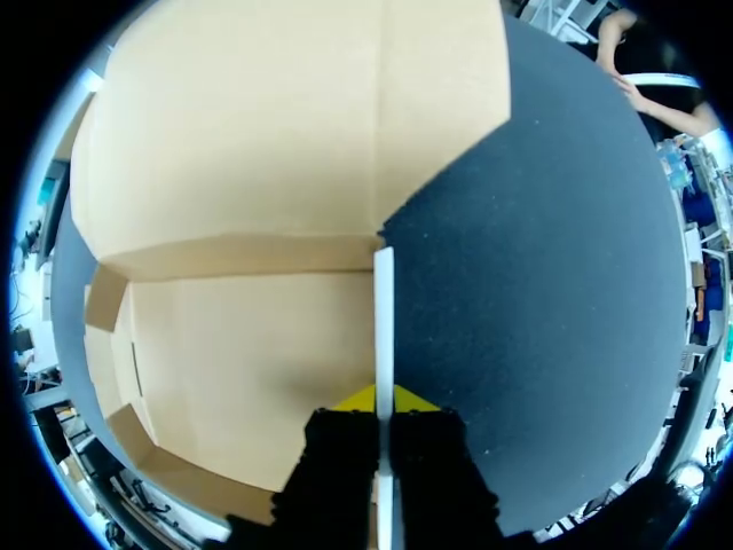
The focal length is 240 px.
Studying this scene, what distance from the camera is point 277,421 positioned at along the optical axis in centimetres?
10.6

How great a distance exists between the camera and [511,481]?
0.357ft

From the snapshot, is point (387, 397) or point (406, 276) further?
point (406, 276)

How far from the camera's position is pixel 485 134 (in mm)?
113

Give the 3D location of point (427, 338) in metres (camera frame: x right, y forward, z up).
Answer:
(0.021, 0.110, -0.021)

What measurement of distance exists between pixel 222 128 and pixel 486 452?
10.68 inches

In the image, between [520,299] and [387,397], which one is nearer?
[387,397]

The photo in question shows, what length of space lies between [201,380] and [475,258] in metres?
0.168

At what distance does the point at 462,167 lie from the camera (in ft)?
0.368

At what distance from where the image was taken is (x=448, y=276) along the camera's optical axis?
0.363 feet

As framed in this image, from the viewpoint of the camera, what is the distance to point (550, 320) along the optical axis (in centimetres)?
11.1

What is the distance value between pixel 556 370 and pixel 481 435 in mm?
59

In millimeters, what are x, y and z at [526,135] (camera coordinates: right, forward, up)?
(97, 114, 107)

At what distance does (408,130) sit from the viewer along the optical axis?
0.368 feet

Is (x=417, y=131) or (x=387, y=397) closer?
(x=387, y=397)

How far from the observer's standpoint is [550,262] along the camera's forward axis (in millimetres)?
112

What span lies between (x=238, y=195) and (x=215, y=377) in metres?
0.103

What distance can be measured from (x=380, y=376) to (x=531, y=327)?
0.090 m

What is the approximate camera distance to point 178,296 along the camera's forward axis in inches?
4.11

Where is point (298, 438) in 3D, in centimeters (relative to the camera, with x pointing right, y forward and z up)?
(-4.5, 10.6, -7.7)

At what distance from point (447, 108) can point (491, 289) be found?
11.5 centimetres
